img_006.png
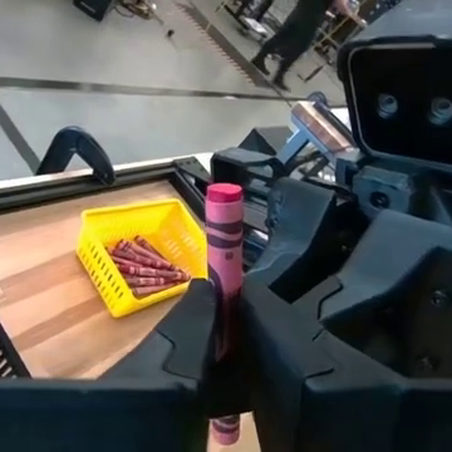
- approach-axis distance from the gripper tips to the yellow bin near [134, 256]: 34.3 cm
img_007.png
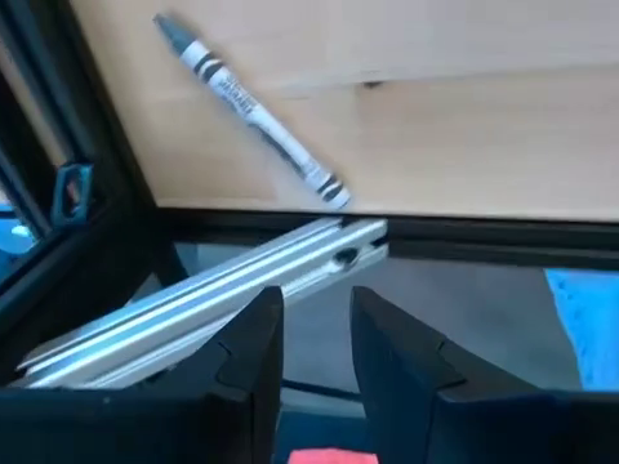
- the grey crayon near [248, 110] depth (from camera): 15.5 cm
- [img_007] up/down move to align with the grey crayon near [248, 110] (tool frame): up 4.6 cm
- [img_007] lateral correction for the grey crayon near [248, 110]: left 2.3 cm
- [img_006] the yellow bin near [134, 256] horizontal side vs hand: left
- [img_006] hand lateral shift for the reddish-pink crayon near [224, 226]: left 0.3 cm
